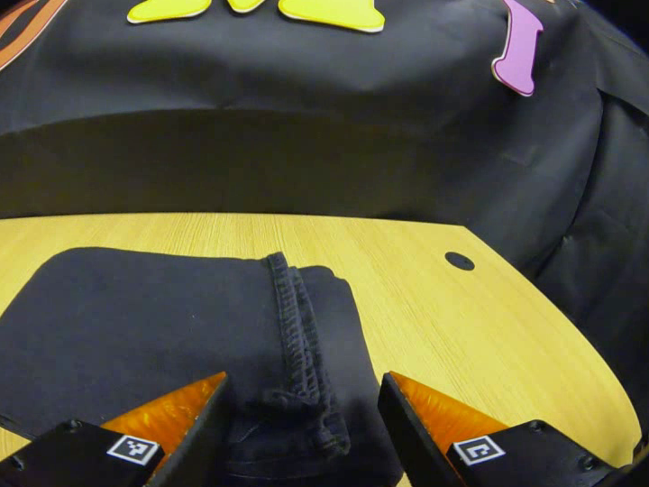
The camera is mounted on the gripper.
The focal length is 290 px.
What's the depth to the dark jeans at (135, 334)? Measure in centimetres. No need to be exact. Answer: 15 centimetres
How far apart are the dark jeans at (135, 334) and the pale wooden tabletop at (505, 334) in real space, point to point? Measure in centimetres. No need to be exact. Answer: 33 centimetres
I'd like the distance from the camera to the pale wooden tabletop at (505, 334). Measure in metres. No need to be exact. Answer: 0.24 metres
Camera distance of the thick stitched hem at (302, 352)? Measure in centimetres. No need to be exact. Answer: 16 centimetres
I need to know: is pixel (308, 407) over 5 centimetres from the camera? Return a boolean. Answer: True
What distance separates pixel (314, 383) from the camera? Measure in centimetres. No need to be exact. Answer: 14 centimetres
